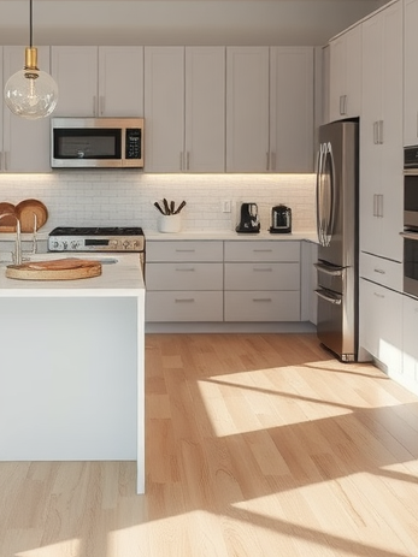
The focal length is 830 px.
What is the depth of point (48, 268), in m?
3.229
